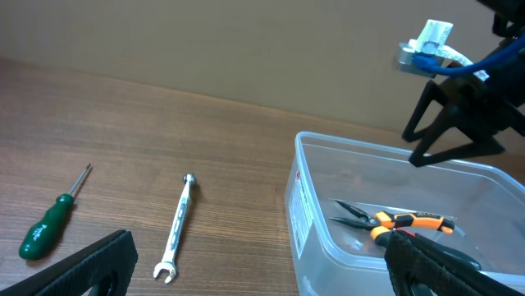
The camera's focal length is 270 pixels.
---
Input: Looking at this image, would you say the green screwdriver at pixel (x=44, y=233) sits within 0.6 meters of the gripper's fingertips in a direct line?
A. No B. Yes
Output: B
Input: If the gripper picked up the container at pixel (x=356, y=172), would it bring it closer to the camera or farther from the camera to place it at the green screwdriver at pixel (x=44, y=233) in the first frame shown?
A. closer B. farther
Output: A
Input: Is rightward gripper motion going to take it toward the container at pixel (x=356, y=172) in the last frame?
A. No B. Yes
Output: B
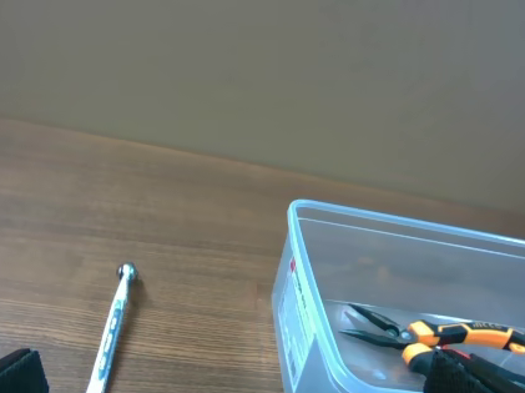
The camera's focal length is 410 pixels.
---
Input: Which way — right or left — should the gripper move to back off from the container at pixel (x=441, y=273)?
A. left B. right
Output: A
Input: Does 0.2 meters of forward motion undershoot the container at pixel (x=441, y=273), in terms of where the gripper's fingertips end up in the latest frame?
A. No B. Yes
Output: B
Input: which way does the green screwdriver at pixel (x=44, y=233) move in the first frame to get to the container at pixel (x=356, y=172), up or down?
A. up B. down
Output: A
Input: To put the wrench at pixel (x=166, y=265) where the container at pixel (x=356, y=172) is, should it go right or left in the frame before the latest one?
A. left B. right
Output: B
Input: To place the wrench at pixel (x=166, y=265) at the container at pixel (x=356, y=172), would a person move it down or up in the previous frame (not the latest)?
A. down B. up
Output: B
